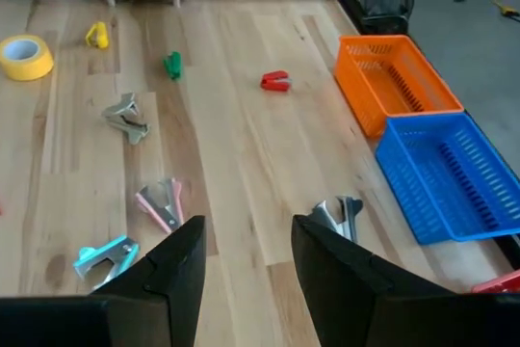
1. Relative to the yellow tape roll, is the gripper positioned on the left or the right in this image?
right
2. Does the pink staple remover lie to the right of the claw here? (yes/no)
no
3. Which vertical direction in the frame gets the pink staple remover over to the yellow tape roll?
up
